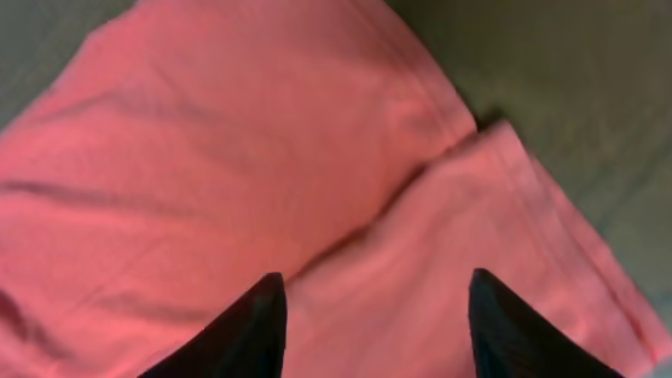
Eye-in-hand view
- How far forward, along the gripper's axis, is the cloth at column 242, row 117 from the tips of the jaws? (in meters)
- Looks like 0.163 meters.
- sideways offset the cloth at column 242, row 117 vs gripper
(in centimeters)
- I'd say 8.4 centimeters left.
